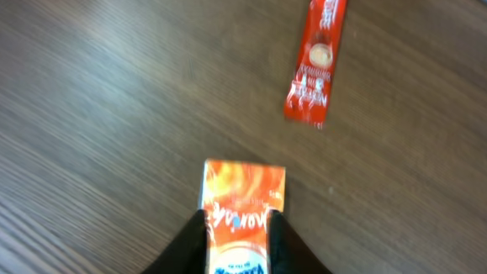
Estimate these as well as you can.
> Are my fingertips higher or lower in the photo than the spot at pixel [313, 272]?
Higher.
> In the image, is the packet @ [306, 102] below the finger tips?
No.
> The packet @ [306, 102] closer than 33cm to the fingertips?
Yes.
